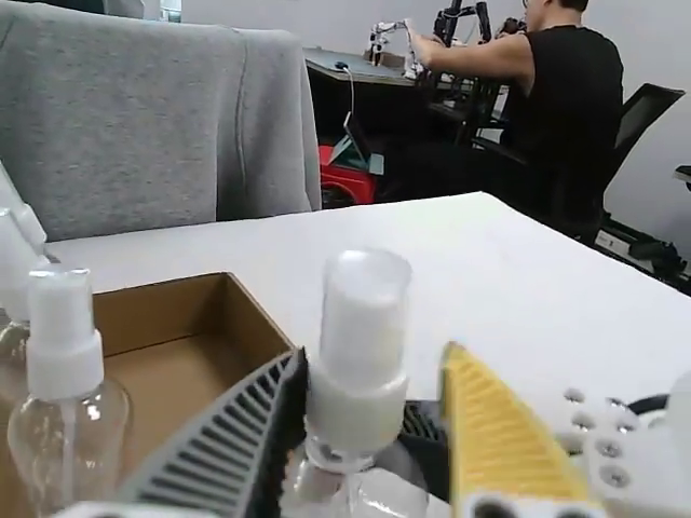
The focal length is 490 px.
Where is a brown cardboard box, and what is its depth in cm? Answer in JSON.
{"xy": [184, 339], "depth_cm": 35.9}
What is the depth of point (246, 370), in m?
0.34
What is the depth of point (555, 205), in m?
1.70
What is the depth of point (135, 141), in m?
0.46
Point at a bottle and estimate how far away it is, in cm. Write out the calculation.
Position in the image: (68, 431)
Opposite edges: (28, 388), (129, 402)
Size in the image = sqrt((129 - 28)^2 + (402 - 388)^2) = 102 px
Actual size: about 3.6 cm
Depth = focal length * actual size / size in the image = 490 * 3.6 / 102 = 17.3 cm
